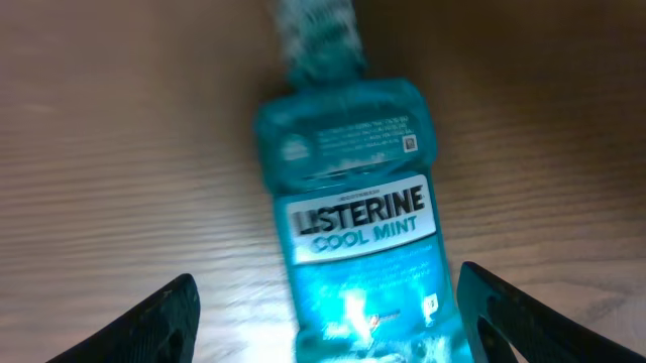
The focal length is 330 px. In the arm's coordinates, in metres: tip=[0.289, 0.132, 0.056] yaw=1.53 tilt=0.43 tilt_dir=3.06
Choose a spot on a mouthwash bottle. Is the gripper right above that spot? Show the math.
Mouthwash bottle: pixel (347, 202)
Where the gripper would land: (318, 268)
Gap right in the picture ~ 0.012 m
Gap up in the picture ~ 0.027 m
Picture right, in the arm's axes = (cos(yaw), sin(yaw)) = (cos(1.53), sin(1.53)) = (0.041, 0.999)
Picture up, in the arm's axes = (-sin(yaw), cos(yaw)) = (-0.999, 0.041)
Move = gap right * picture right + gap up * picture up = 0.012 * (0.041, 0.999) + 0.027 * (-0.999, 0.041) = (-0.026, 0.013) m
Target = tip + move = (0.289, 0.132) + (-0.026, 0.013) = (0.263, 0.145) m
Distance to move = sqrt((-0.026)**2 + 0.013**2) = 0.029 m
Lined up (within 0.02 m)? 0.029 >= 0.02, so no
